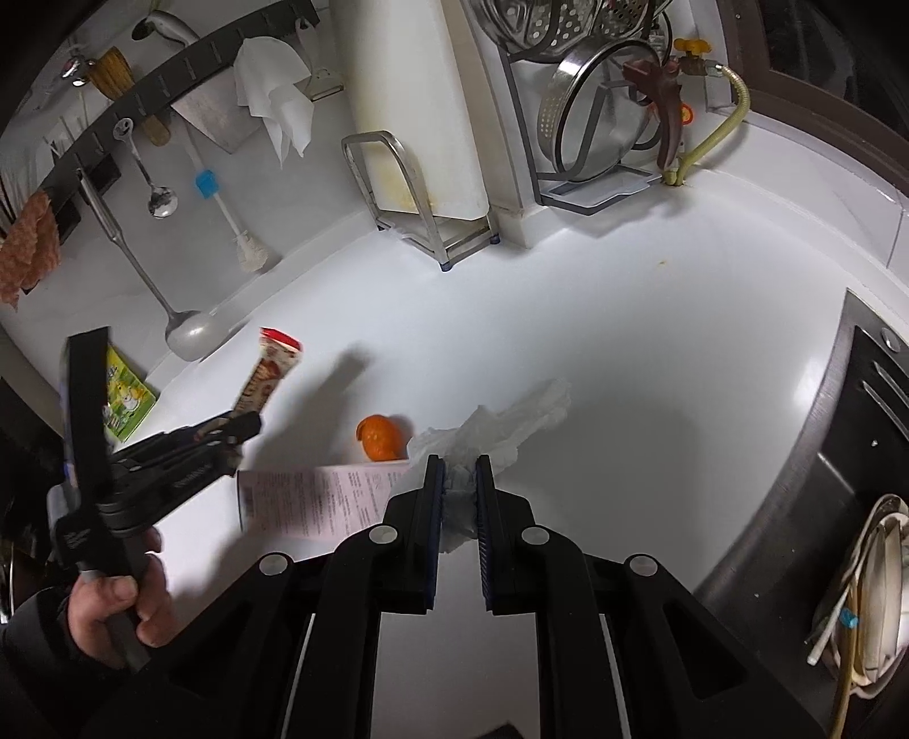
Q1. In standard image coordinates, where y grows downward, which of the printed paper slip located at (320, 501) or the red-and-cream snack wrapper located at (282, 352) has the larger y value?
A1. the printed paper slip

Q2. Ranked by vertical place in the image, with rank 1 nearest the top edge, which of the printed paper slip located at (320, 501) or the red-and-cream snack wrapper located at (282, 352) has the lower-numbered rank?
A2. the red-and-cream snack wrapper

